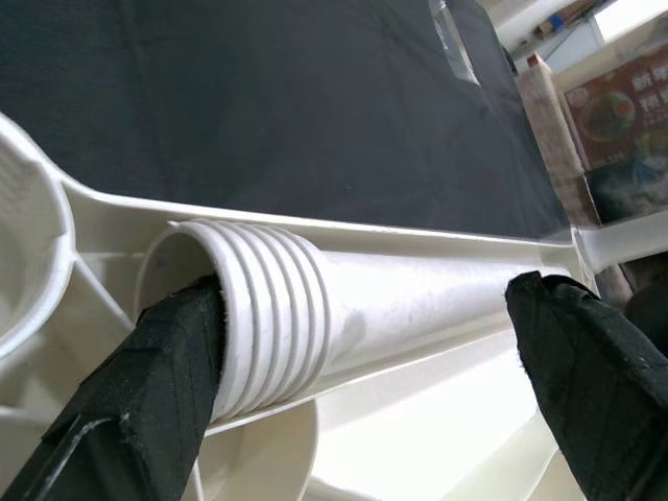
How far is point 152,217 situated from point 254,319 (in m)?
0.035

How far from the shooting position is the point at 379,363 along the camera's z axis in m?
0.130

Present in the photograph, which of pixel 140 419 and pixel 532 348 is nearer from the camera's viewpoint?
pixel 140 419

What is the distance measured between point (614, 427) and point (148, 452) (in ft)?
0.240

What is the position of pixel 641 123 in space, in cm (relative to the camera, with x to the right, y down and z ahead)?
(57.3, -22.7, 78.1)

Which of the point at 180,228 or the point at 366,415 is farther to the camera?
the point at 366,415

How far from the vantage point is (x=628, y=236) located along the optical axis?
0.395 metres

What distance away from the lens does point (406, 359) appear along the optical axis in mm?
146

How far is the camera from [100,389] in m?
0.062

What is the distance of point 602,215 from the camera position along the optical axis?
2.682ft

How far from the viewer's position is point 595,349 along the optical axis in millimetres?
70

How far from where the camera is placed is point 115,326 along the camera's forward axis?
0.286 feet

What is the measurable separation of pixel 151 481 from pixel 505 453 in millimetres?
208

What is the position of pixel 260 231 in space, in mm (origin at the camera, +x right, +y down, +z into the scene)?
(-17, -3, 98)

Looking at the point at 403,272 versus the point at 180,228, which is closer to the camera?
the point at 180,228

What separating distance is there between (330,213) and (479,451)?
5.61 inches

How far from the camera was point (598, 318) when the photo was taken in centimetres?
7.4

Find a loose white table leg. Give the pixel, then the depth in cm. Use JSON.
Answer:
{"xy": [418, 304], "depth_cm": 13.6}
